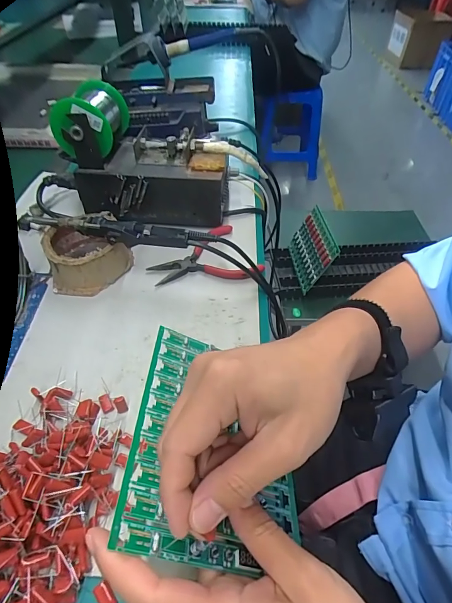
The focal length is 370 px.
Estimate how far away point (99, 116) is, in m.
0.409
